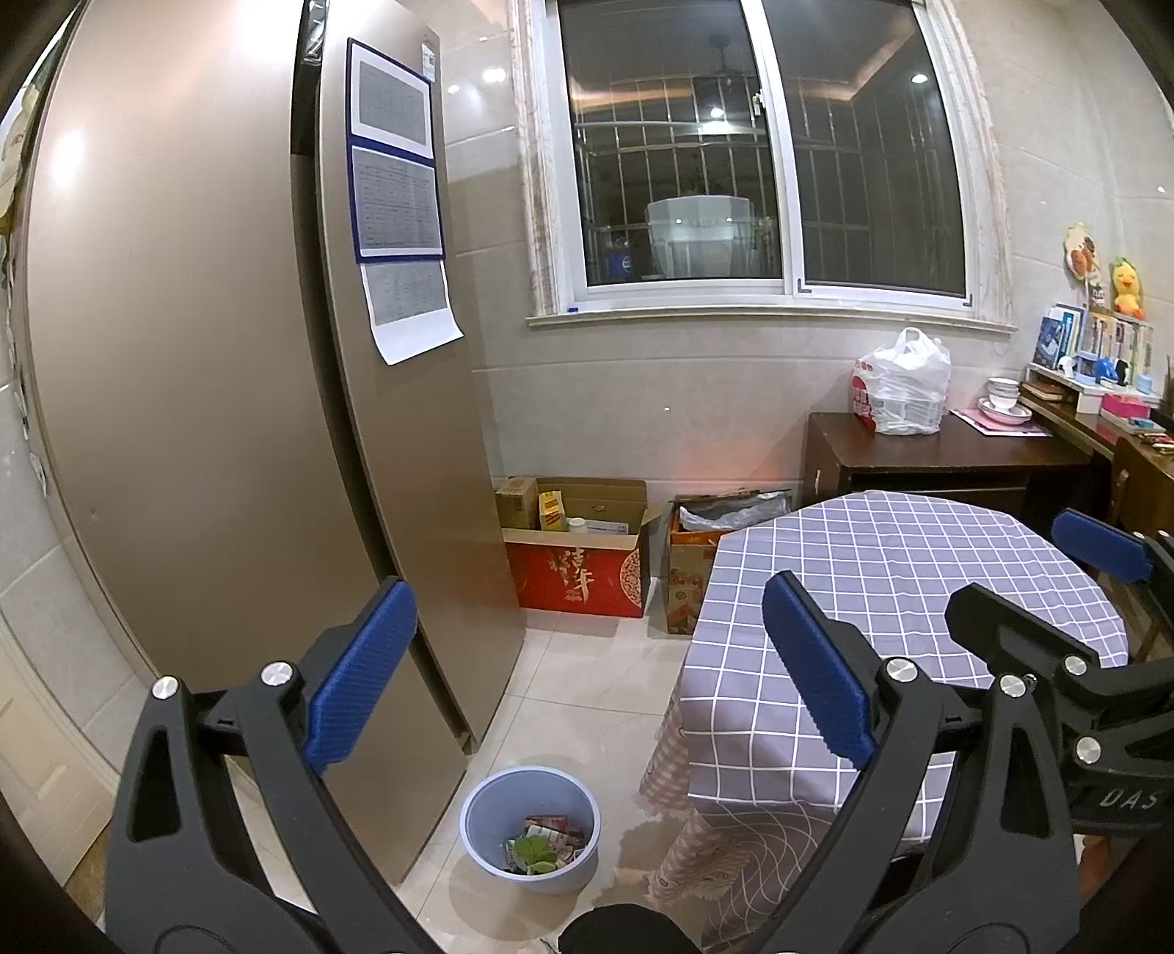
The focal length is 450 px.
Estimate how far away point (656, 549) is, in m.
1.546
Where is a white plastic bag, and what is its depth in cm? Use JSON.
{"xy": [902, 382], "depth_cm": 95.6}
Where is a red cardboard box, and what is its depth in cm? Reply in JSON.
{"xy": [593, 571], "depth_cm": 136.1}
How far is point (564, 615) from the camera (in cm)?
145.5
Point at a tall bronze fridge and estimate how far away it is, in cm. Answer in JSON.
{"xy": [234, 448], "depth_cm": 41.1}
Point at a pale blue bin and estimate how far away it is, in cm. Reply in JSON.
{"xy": [495, 809], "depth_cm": 65.8}
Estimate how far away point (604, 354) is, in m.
1.338
